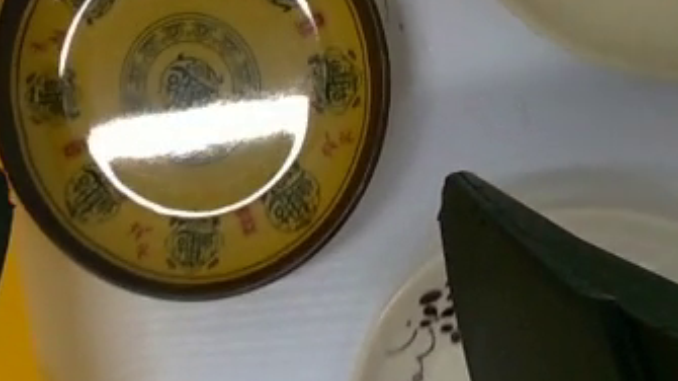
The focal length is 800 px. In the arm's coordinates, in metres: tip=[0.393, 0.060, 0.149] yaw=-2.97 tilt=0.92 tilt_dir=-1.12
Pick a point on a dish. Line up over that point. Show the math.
Dish: at (187, 61)
Spot straight below the gripper: (358, 145)
Offset right in the image: about -0.065 m
Offset up in the image: about 0.028 m
Image right, in the arm's axes = (cos(yaw), sin(yaw)) = (cos(-2.97), sin(-2.97)) = (-0.985, -0.171)
Image up, in the arm's axes = (-sin(yaw), cos(yaw)) = (0.171, -0.985)
Move = offset right * image right + offset up * image up = -0.065 * (-0.985, -0.171) + 0.028 * (0.171, -0.985) = (0.069, -0.016) m
Target = tip + move = (0.393, 0.060) + (0.069, -0.016) = (0.462, 0.044) m
Length of the move = sqrt(0.069^2 + (-0.016)^2) = 0.071 m
Lined up before the move (within 0.02 m)? 0.071 >= 0.02, so no
